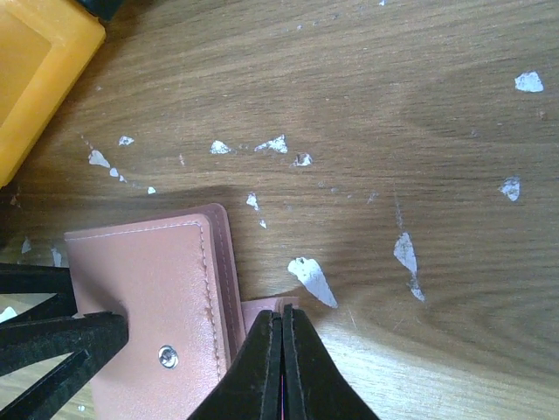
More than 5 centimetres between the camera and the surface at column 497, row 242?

yes

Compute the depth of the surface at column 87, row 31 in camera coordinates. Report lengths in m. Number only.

0.128

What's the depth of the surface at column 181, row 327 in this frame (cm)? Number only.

12.6

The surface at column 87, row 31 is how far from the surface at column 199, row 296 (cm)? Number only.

10.8

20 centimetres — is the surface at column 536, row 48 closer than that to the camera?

yes

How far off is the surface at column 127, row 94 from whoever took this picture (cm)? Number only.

15.3

